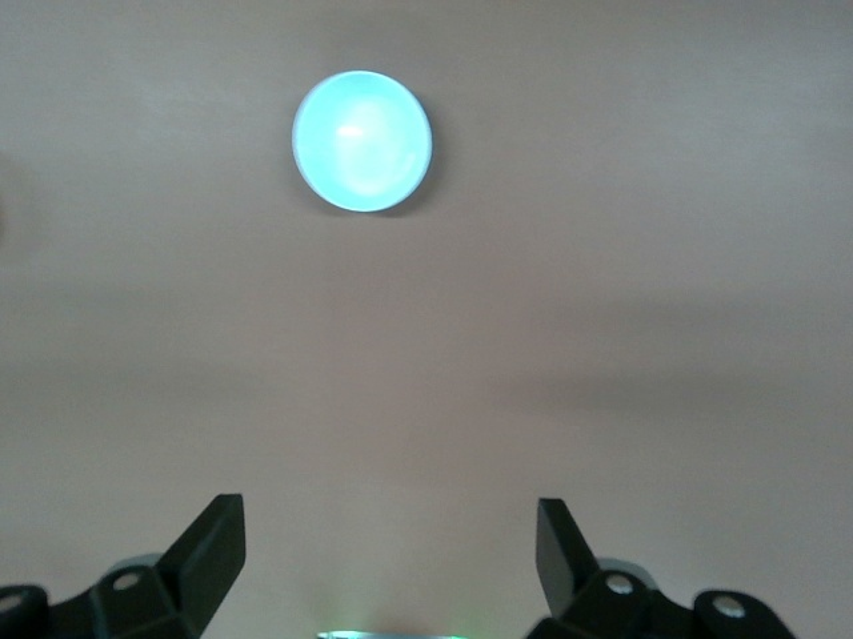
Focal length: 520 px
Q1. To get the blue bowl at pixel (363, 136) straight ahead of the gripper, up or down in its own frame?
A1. up

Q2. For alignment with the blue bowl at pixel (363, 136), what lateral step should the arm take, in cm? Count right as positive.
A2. -4.8

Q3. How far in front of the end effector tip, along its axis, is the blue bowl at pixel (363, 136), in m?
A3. 0.344

